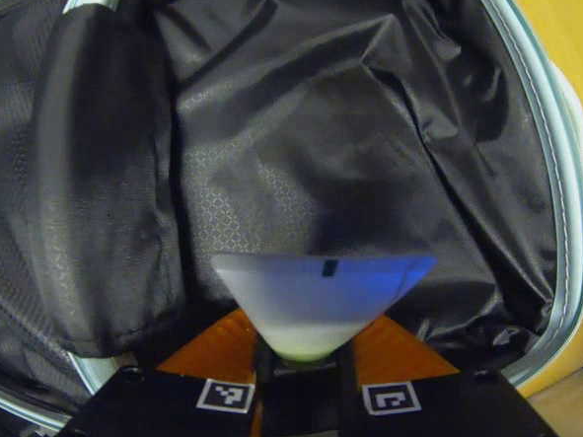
<question>Need depth of the point at <297, 110> from the camera. Measure in cm.</question>
<answer>16.3</answer>
<question>Does the camera see the point at <414, 392> at a greater distance than the point at <334, 78>?</question>
<answer>no</answer>
<question>what is distance of the point at <170, 13> to the camera
Measure in cm.</question>
<answer>14.6</answer>
<question>Along the viewing direction, how far away is the point at <393, 198> in cm?</question>
<answer>16.9</answer>
<question>Does the point at <193, 268> fall at a range of less than 7.5 cm from the camera?</question>
<answer>no</answer>
<question>Estimate how far from the lens the point at <164, 232> is. Measure in cm.</question>
<answer>13.3</answer>
<question>Estimate, in the real 3D scene, the distance from the point at <164, 232> to the point at <393, 198>. Measure in cm.</question>
<answer>12.0</answer>
